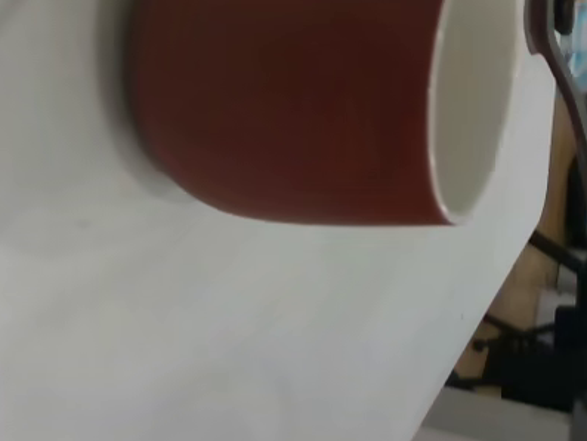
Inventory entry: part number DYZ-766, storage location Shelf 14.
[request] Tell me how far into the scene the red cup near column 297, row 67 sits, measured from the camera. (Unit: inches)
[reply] 8.5 inches.
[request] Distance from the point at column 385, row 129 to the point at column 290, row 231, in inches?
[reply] 6.1 inches.
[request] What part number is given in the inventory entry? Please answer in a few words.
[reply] Part number DYZ-766
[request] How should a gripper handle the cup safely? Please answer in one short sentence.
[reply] Grip it gently but firmly by its outer sides, and keep it steady in case it holds any contents.
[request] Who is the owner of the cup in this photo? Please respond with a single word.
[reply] Unknown
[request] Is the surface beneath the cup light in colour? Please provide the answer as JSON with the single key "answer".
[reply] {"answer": "yes"}
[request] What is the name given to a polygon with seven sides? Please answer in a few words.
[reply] A heptagon
